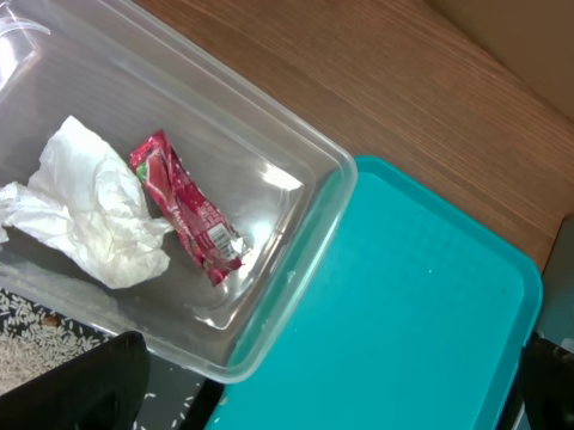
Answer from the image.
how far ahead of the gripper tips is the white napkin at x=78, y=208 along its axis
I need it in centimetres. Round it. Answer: 19
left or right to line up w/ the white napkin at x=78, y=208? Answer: left
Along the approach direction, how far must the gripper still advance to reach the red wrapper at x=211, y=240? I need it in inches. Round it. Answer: 8
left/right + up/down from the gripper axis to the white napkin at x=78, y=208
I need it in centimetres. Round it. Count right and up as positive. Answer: -19, -5
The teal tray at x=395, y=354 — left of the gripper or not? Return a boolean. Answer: False
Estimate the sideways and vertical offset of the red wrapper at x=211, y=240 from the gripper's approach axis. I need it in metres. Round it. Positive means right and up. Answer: -0.10, -0.09
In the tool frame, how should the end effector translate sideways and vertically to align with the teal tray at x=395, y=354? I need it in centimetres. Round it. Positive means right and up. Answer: 6, -24
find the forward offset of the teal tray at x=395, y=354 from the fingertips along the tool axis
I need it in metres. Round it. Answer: 0.23
